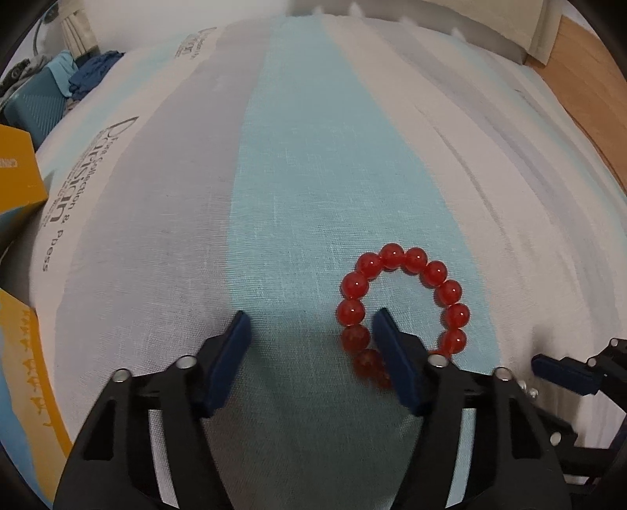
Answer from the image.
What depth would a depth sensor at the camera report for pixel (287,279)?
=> 12 centimetres
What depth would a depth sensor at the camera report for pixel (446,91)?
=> 28 centimetres
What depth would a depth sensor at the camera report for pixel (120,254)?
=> 13 centimetres
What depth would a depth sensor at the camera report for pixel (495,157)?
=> 19 centimetres
